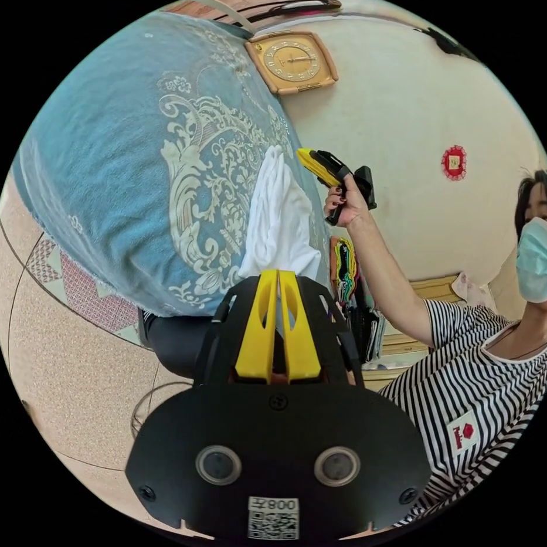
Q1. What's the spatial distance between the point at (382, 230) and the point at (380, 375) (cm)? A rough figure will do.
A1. Approx. 175 cm

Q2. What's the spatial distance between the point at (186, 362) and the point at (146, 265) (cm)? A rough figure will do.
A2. Approx. 26 cm

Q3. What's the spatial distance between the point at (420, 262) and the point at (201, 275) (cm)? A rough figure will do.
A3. Approx. 246 cm

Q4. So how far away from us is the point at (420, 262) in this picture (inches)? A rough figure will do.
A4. Approx. 64 in

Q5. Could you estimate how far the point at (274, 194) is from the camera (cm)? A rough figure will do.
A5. Approx. 36 cm

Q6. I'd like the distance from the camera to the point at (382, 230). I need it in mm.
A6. Approx. 1415 mm

